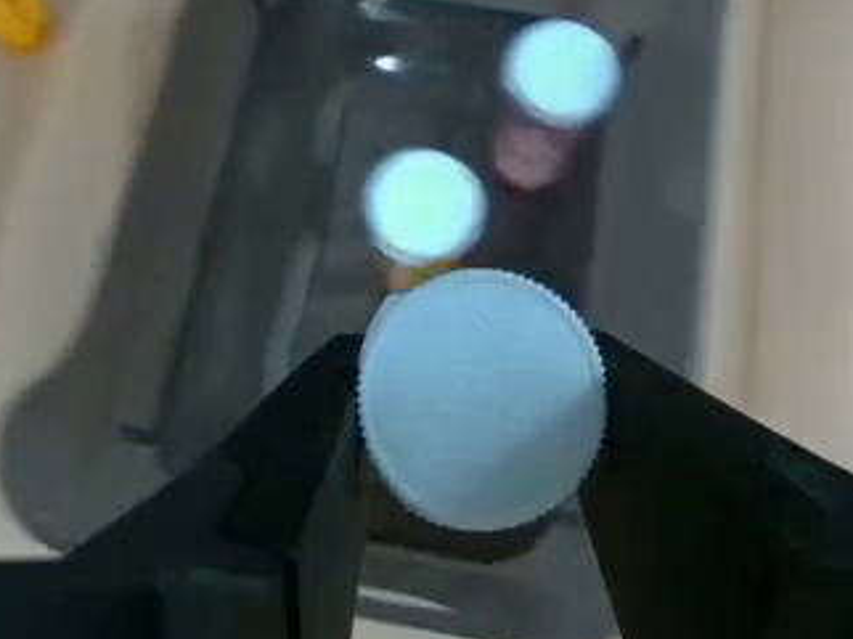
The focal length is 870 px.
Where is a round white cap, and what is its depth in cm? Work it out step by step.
Position in the image: (480, 359)
Edges: (482, 271), (482, 528)
Apparent size = 528 - 271 = 257 px
True size ≈ 2.7 cm
Depth = focal length * true size / apparent size = 870 * 2.7 / 257 = 9.1 cm
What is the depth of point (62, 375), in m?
0.256
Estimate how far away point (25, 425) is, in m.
0.251
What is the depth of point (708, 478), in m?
0.069
